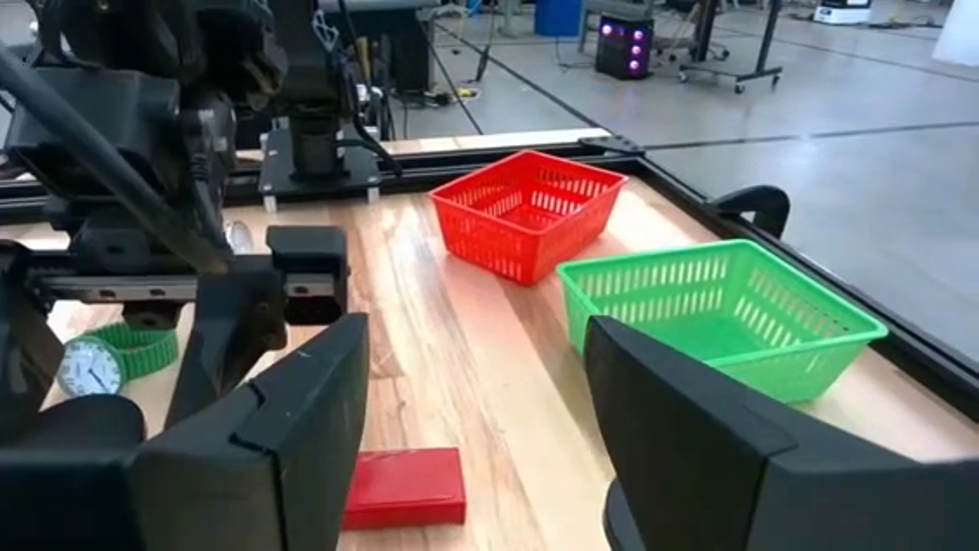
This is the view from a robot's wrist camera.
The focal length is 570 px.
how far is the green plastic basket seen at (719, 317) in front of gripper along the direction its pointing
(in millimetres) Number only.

267

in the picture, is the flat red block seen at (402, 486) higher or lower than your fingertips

lower

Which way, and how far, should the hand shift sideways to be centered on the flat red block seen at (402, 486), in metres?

left 0.022

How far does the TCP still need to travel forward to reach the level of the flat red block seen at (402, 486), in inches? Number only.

4.6

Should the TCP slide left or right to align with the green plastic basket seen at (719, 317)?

right

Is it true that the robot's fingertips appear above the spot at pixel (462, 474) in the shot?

yes

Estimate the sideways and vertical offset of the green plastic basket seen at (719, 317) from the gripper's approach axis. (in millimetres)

right 203 and down 140

